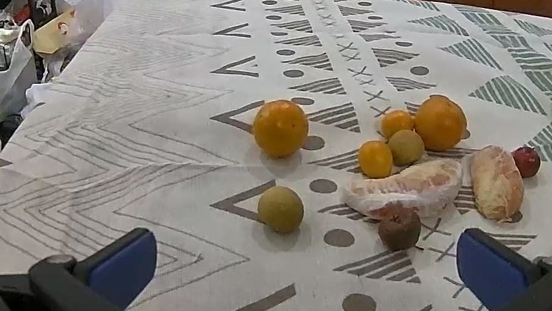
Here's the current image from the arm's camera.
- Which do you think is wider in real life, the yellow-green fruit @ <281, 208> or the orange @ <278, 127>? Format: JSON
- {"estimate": "orange"}
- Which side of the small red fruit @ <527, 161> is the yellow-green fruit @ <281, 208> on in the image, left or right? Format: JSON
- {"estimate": "left"}
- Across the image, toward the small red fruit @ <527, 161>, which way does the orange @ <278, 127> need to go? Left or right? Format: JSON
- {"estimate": "right"}
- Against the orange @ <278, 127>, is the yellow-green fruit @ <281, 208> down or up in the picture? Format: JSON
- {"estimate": "down"}
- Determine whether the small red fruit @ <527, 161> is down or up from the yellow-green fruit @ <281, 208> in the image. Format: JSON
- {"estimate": "up"}
